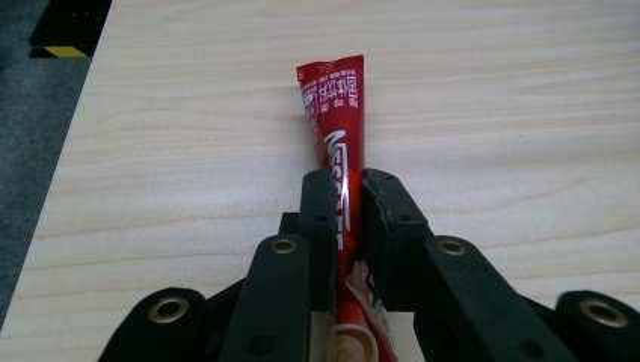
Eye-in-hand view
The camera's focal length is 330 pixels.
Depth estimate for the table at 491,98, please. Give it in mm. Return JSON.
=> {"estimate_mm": 150}
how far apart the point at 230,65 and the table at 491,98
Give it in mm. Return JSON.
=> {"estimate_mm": 125}
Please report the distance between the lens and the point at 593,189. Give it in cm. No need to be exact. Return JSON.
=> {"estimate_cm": 13}
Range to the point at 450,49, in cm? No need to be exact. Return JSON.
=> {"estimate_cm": 17}
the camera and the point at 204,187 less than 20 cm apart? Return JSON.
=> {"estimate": true}
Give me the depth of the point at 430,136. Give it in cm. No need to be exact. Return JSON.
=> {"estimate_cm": 14}
